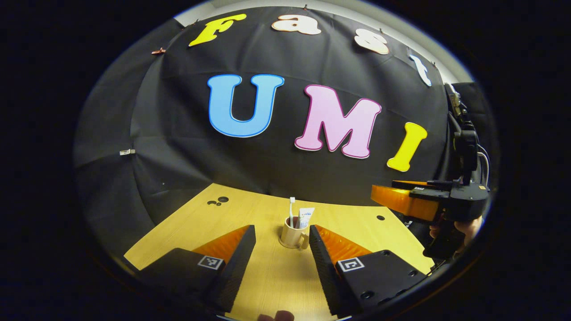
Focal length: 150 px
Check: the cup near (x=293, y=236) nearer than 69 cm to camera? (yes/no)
Yes
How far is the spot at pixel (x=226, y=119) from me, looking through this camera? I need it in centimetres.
54 cm or so.
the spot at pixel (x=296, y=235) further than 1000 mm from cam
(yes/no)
No
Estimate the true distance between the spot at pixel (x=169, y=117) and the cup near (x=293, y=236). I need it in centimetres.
It's about 81 cm.
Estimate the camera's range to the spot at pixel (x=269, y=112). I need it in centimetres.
About 54 cm from the camera.
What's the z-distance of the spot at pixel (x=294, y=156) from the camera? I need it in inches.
25 in from the camera.
